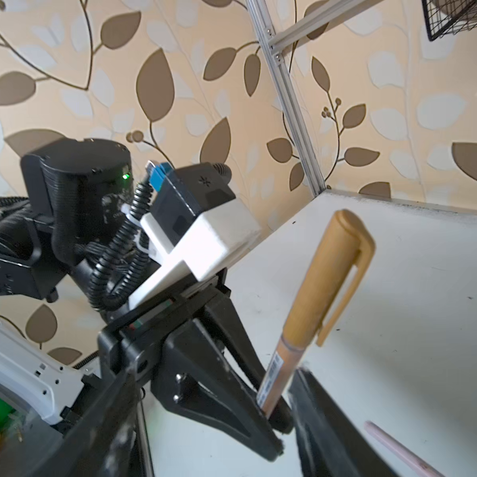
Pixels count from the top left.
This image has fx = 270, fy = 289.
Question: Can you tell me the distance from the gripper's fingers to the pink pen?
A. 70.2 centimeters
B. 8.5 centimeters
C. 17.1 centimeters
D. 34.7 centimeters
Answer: D

